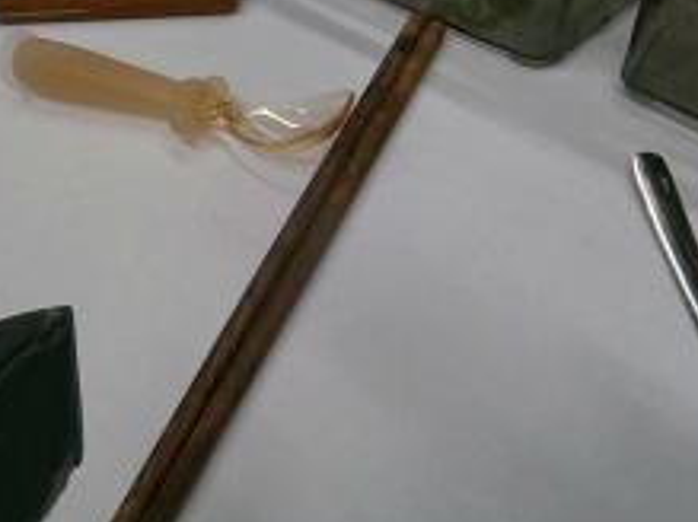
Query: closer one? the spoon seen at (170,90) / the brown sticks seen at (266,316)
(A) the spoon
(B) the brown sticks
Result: B
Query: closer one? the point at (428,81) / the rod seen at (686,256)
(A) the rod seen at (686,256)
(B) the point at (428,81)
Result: A
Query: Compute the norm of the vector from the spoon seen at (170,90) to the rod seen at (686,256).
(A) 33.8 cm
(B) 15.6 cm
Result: B
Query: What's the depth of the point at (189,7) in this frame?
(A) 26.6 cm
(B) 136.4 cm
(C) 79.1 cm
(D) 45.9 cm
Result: A
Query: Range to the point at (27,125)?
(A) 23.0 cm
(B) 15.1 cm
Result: A
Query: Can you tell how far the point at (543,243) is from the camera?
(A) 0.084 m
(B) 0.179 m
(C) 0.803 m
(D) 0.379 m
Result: B
